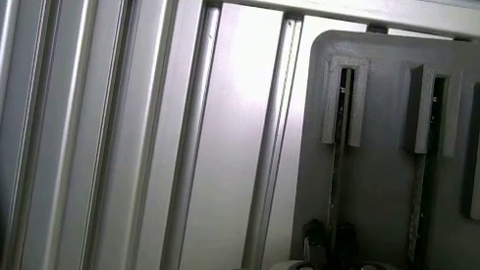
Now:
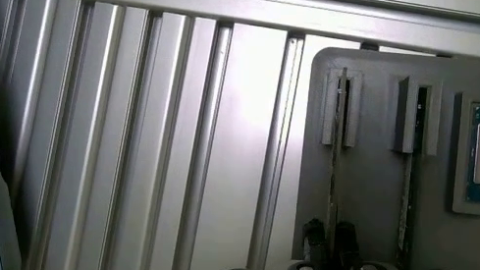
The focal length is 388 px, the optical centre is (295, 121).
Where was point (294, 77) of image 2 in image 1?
[292, 63]
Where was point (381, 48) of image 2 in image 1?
[390, 31]
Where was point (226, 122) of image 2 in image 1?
[215, 112]
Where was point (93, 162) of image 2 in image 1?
[70, 159]
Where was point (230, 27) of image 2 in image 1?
[218, 8]
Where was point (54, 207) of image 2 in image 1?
[29, 209]
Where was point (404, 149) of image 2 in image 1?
[417, 149]
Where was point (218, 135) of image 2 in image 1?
[207, 126]
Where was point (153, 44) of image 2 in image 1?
[133, 27]
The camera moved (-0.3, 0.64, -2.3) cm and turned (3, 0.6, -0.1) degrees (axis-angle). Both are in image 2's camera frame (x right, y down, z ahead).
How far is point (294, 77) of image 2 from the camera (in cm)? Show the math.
Same point in image 1: (292, 63)
Lens distortion: small
Corrected for the turn = (292, 63) rotated by (-3, -0.6, 0.1) degrees = (288, 84)
Disparity in y = 84 - 77 = 7 px, too small to triangulate
Depth by eye ≈ 20.9 cm
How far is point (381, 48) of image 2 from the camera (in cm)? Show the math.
Same point in image 1: (390, 31)
Lens distortion: small
Corrected for the turn = (390, 31) rotated by (-3, -0.6, 0.1) degrees = (385, 53)
Disparity in y = 53 - 48 = 5 px, too small to triangulate
Depth by eye ≈ 20.5 cm
